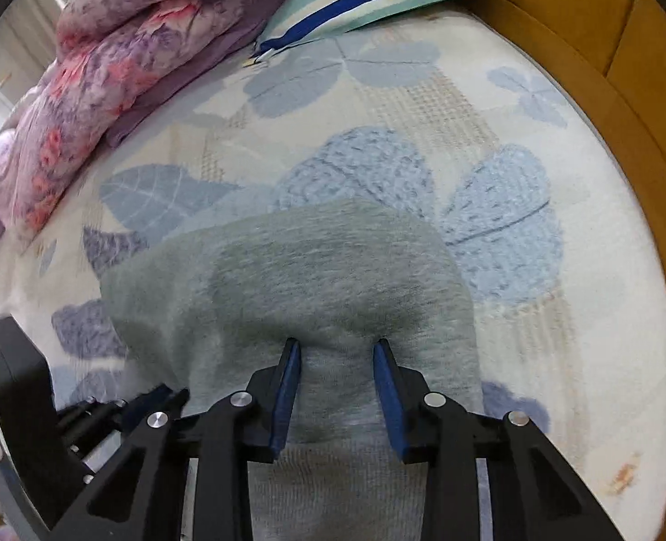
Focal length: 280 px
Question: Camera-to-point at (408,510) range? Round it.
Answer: 9 centimetres.

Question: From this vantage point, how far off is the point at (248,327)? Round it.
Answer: 13 centimetres.

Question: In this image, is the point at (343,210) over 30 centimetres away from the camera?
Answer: No.

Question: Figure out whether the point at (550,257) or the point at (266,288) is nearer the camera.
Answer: The point at (266,288).

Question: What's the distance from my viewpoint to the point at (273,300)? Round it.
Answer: 13 centimetres.

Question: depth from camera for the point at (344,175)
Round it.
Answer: 22 centimetres.

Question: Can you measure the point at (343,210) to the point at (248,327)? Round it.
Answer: 8 centimetres.

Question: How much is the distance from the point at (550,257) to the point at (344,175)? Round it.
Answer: 18 centimetres.

